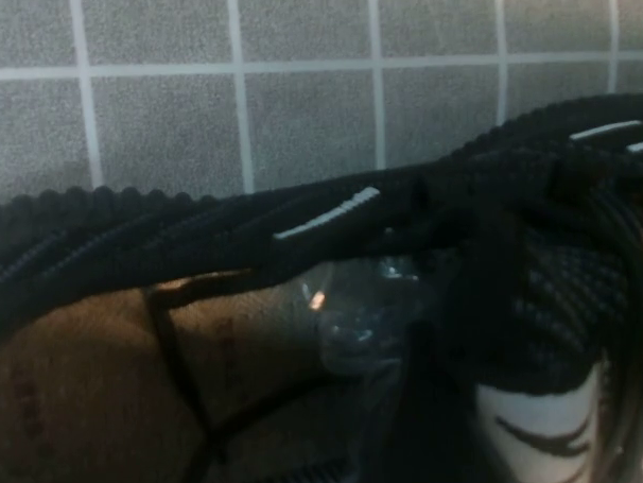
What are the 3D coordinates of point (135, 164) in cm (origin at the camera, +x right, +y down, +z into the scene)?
(-4.8, -2.0, 16.7)

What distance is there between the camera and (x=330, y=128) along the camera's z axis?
0.180 m

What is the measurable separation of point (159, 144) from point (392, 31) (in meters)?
0.072

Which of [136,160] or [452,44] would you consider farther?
[452,44]

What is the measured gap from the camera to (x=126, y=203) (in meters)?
0.163

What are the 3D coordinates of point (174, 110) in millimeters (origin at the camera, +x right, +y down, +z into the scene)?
(-38, -34, 168)

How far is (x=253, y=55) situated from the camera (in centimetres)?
17.2

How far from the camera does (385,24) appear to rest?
181mm

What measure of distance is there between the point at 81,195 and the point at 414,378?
109 mm

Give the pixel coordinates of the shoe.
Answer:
(307, 217)

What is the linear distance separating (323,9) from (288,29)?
0.011 m

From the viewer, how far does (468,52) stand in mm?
189

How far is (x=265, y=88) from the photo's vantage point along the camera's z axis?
0.174m

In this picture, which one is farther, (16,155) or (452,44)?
(452,44)

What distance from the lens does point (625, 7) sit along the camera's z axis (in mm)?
202

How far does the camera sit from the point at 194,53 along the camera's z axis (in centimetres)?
16.7

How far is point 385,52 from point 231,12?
0.044m
